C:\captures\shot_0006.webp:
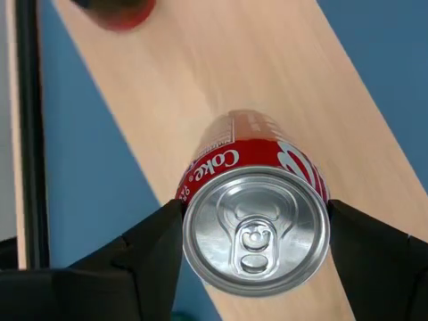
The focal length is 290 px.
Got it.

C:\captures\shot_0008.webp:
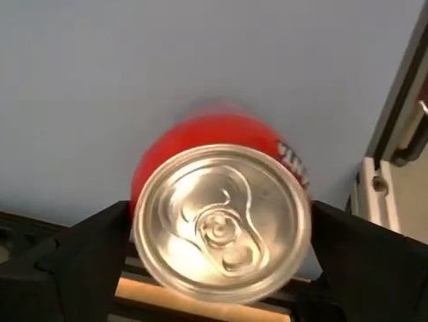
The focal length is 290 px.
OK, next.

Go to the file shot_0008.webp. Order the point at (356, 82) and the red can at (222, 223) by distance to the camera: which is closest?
Going with the red can at (222, 223).

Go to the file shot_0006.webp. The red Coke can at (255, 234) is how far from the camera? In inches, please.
Approximately 3.9 inches.

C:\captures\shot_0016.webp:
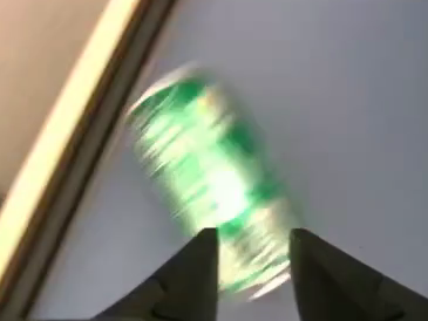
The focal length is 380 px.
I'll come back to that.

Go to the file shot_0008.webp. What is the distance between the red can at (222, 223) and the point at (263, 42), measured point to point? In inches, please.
About 7.2 inches apart.

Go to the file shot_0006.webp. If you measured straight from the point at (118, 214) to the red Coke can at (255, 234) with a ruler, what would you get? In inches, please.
About 14.1 inches apart.

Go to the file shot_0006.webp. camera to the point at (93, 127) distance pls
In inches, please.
About 16.3 inches from the camera.

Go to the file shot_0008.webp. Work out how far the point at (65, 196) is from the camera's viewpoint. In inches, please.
It's 9.5 inches away.

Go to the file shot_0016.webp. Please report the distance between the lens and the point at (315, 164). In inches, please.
It's 10.2 inches away.

